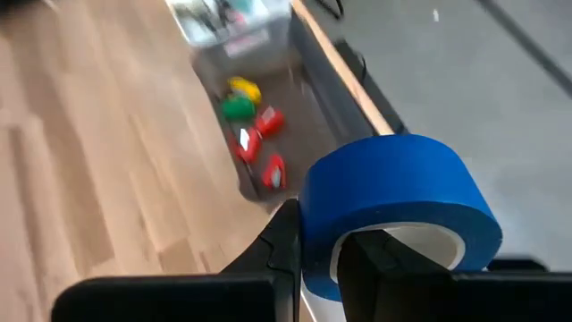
(1) Tell me the distance between point column 48, row 121 and point column 233, row 156.
Options: 0.169 meters | 0.264 meters | 0.412 meters | 0.642 meters
Solution: 0.264 meters
(2) Depth difference? point column 538, row 125 vs. point column 101, row 164.
Options: 2.372 meters | 1.507 meters | 0.608 meters | 0.957 meters
Solution: 0.957 meters
(3) Is the separation between point column 180, row 146 and the camera under 0.28 meters?
Options: No | Yes
Solution: No
(4) Pick the farther one: point column 48, row 121 or point column 547, row 43.
Options: point column 48, row 121 | point column 547, row 43
Solution: point column 547, row 43
(5) Please compute the straight-line distance between point column 180, row 146 and point column 547, row 43.
Options: 1.927 meters | 3.180 meters | 1.167 meters | 0.707 meters
Solution: 1.927 meters
(6) Checking: how far is point column 538, row 125 from point column 101, row 164?
Options: 3.115 meters | 10.513 meters | 5.723 meters | 1.696 meters
Solution: 1.696 meters
